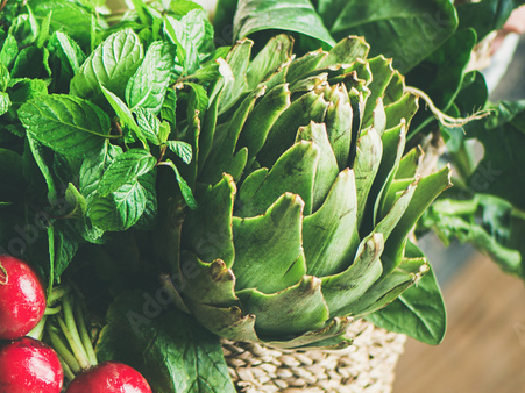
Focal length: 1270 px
Prompt: Report the point-to-point distance between the green artichoke located at x=299, y=197 and the leafy green bunch located at x=15, y=106. A rough figure will do.
Response: 10 cm

Prompt: Work out how far the leafy green bunch located at x=15, y=106 is from the camera's viewpoint. A rough figure will do.
Response: 43 cm

Prompt: Is the separation between the green artichoke located at x=299, y=197 and the camera under 20 cm? Answer yes or no.
Response: no

Prompt: Check: the spinach leaf located at x=176, y=372 nearer than 20 cm to camera? Answer yes or no.
Response: no

Prompt: From this vantage point, how far off is the surface at x=337, y=202? A rough figure will do.
Response: 42 cm

Prompt: Tell me the distance from the viewpoint to the surface at x=185, y=83. A rough figure will do.
Response: 44 cm

Prompt: Is the separation between the surface at x=54, y=54 and the camera under 21 cm? Answer yes or no.
Response: no

